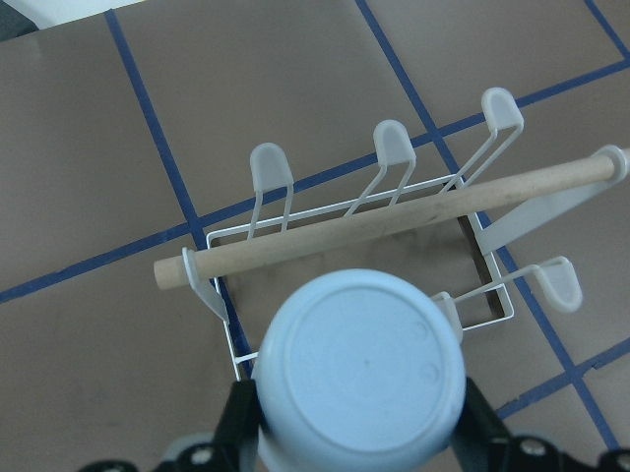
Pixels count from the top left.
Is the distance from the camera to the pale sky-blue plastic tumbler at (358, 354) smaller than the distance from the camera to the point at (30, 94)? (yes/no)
Yes.

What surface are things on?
Grey-brown tiles with blue grout lines

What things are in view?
Pale blue cup-like object, white wire rack, wooden rod, dark gripper

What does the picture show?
A gripper holds a pale blue, round cup-like object above a white wire rack with a wooden rod on a tiled surface.

